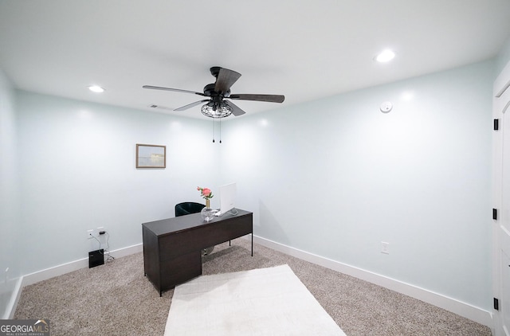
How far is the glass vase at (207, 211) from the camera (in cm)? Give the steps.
Edge pixels: (208, 198), (208, 221)
Actual span ≈ 31.9 cm
Apparent span = 221 - 198 = 23 px
Focal length ≈ 200 px
Distance = focal length · actual span / apparent span = 200 · 31.9 / 23 = 277.4 cm
